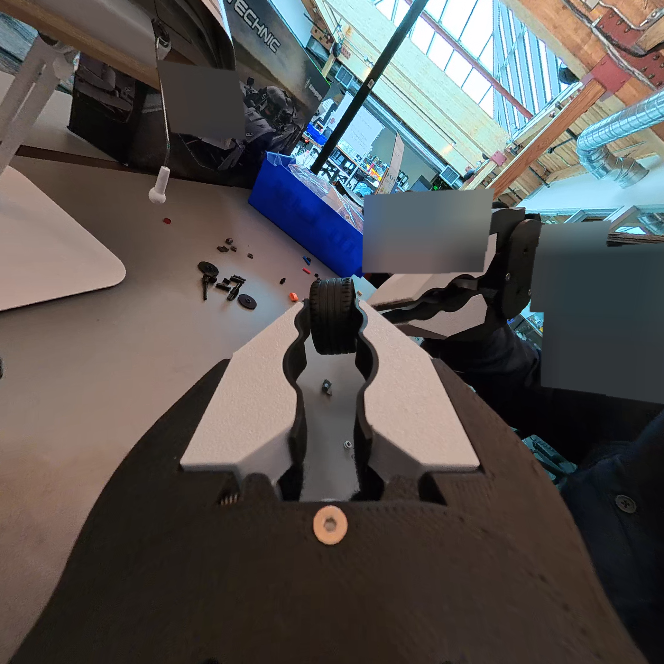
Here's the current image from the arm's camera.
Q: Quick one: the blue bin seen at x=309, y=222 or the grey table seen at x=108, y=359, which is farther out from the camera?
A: The blue bin, it's more distant.
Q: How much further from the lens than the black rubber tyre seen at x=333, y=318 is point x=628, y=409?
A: Around 18.0 centimeters, I think.
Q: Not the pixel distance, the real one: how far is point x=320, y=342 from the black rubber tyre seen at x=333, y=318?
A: Close to 1.5 centimeters.
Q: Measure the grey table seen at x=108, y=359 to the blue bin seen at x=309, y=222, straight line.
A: I'd say 45.6 centimeters.
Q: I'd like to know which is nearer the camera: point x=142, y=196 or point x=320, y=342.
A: Going with point x=320, y=342.
